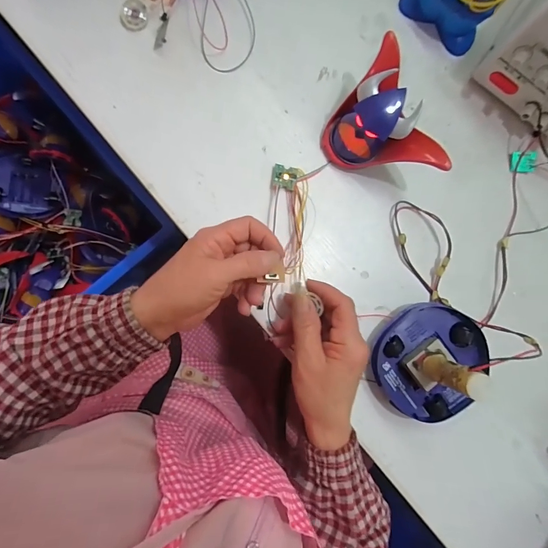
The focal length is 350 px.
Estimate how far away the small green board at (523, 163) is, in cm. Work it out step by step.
Edge pixels: (509, 161), (537, 161)
Physical span ≈ 3.2 cm
Apparent span = 537 − 509 = 28 px
Depth = focal length × physical span / apparent span = 350 × 3.2 / 28 = 40.0 cm
